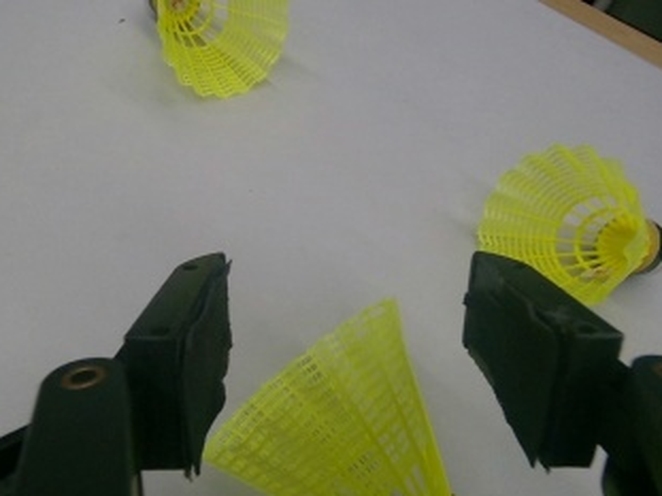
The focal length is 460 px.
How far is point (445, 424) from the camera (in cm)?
15.9
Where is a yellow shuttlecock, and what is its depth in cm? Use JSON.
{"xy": [563, 222], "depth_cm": 20.3}
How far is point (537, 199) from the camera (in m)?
0.195
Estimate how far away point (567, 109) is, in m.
0.279
